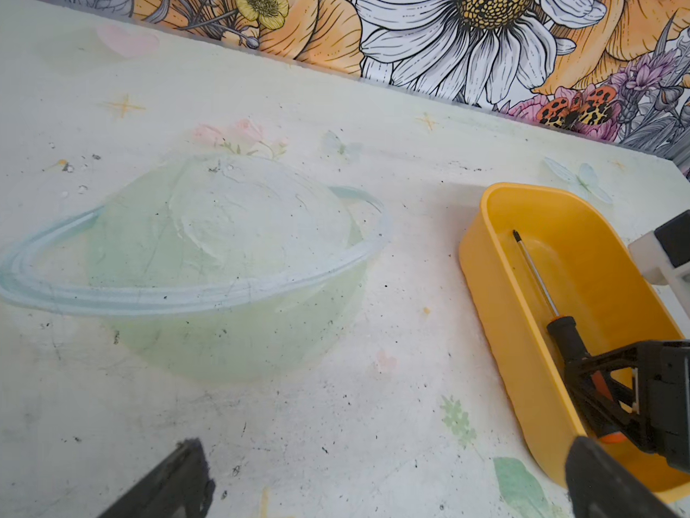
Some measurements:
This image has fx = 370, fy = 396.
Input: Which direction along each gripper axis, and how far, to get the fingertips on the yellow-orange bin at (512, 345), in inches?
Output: right by 3.8 in, down by 3.8 in, forward by 6.3 in
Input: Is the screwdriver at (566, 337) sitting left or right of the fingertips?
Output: right
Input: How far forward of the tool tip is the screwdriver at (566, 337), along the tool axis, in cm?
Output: about 19.9 cm
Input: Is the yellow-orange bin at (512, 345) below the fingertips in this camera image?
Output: no
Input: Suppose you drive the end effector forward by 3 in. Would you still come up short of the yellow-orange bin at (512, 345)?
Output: yes
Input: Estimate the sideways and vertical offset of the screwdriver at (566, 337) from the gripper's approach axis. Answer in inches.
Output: right by 6.3 in, down by 4.7 in
